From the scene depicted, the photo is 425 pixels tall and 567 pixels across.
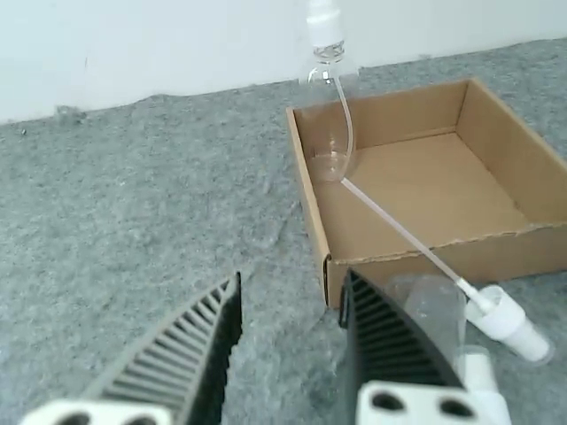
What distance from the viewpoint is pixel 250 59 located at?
0.439m

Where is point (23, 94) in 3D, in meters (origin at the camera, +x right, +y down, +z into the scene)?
(-0.283, -0.132, 0.438)

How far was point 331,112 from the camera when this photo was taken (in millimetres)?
307

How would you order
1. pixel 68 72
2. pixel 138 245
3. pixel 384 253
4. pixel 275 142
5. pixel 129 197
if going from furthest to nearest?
pixel 68 72 > pixel 275 142 > pixel 129 197 > pixel 138 245 > pixel 384 253

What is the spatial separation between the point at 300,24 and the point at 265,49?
45mm

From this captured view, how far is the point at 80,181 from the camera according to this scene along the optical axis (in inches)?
14.41

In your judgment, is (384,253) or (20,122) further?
(20,122)

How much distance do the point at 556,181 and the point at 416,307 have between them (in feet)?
0.384

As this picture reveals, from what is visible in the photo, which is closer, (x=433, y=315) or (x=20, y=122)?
(x=433, y=315)

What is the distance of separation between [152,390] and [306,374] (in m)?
0.155

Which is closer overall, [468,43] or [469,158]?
[469,158]

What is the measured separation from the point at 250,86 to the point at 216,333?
0.405 meters

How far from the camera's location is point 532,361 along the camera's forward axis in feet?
0.690

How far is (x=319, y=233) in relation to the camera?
21.8 centimetres

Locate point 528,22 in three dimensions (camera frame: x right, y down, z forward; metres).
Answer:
(0.273, -0.213, 0.441)

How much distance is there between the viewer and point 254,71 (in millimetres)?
448

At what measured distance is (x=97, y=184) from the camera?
0.359 meters

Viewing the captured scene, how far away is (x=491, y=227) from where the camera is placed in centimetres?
27.4

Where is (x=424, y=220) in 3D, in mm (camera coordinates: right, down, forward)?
(102, 5, 285)

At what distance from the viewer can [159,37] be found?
0.415 metres

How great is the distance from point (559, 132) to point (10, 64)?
53.2 cm

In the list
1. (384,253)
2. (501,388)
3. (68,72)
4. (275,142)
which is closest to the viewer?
(501,388)

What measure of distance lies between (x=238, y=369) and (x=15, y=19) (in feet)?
1.310
